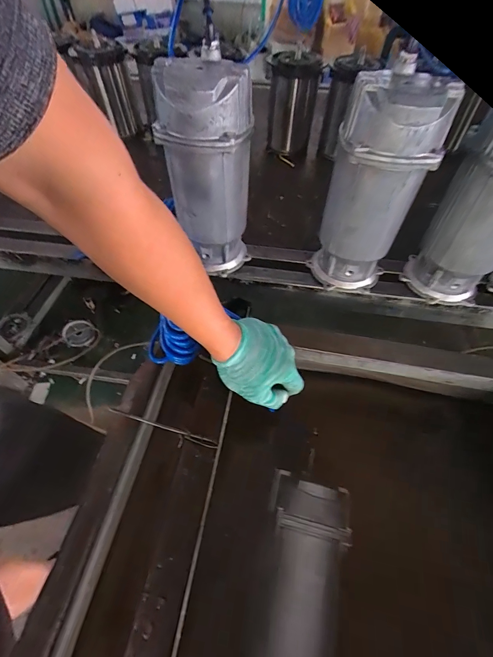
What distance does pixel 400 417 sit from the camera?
1.793 feet

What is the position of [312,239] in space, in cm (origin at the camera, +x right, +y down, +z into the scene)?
(14.5, -19.8, 69.5)

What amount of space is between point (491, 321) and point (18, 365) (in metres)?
1.49

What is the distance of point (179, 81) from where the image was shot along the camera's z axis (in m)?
0.39

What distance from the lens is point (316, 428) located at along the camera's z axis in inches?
22.01

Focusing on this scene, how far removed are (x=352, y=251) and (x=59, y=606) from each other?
0.58 meters

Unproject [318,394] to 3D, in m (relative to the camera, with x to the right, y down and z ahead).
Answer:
(0.129, 0.119, 0.561)

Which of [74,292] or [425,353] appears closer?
[425,353]

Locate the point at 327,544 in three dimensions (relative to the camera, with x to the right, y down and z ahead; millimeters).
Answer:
(111, 297, 432)

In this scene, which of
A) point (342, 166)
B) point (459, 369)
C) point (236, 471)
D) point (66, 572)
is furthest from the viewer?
point (236, 471)

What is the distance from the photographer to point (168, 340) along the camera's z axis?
44.4 centimetres

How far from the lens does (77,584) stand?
34.2 centimetres

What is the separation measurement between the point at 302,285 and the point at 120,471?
1.376 ft

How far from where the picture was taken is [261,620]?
40.4 cm

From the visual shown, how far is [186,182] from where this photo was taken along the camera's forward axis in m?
0.46

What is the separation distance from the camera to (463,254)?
1.596ft

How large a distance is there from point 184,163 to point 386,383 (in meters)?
0.48

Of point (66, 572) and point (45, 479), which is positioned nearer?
point (66, 572)

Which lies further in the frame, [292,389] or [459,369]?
[459,369]

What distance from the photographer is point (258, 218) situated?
27.77 inches

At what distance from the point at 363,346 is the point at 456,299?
0.20 meters

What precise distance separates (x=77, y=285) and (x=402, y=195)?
158.5cm

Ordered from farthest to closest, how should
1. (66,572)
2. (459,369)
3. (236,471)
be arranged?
(236,471), (459,369), (66,572)
